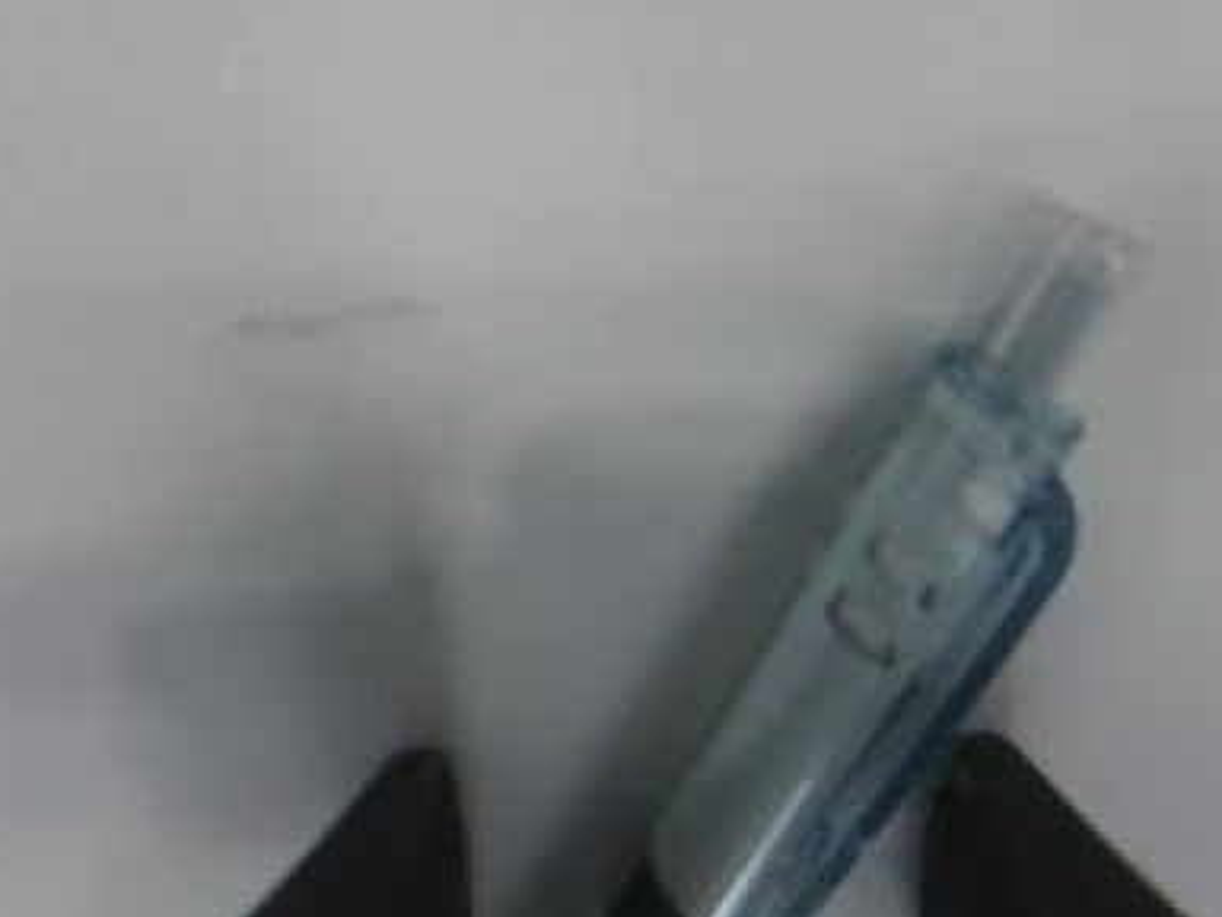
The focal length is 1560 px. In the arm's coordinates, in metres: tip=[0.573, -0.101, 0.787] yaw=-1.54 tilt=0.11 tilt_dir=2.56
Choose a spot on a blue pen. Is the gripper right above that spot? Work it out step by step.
Blue pen: at (863, 686)
Spot straight below the gripper: (689, 793)
Error right in the picture ≈ 0.012 m
Error up in the picture ≈ 0.017 m
Picture right, in the arm's axes = (cos(yaw), sin(yaw)) = (cos(-1.54), sin(-1.54)) = (0.031, -1.000)
Picture up, in the arm's axes = (-sin(yaw), cos(yaw)) = (1.000, 0.031)
Move = error right × picture right + error up × picture up = 0.012 × (0.031, -1.000) + 0.017 × (1.000, 0.031) = (0.017, -0.011) m
Target = tip + move = (0.573, -0.101) + (0.017, -0.011) = (0.590, -0.112) m
Length of the move = √(0.017² + (-0.011)²) = 0.02025 m
Lined up (within 0.02 m)? 0.02025 ≥ 0.02, so no
